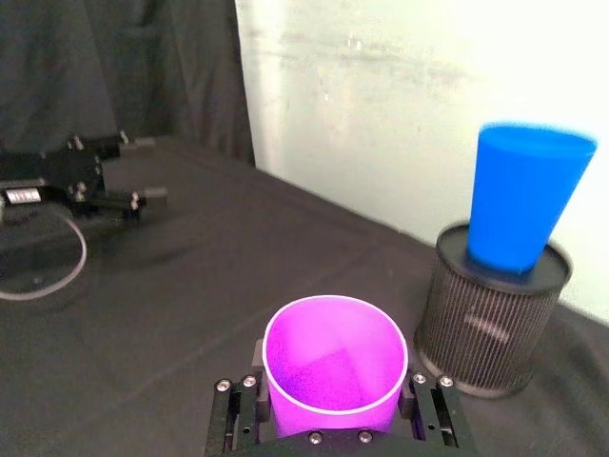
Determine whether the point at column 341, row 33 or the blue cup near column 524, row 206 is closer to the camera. The blue cup near column 524, row 206.
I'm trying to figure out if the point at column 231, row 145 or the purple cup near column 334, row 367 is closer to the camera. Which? The purple cup near column 334, row 367.
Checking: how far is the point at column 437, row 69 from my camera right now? 662 mm.
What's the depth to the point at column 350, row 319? 157 mm.
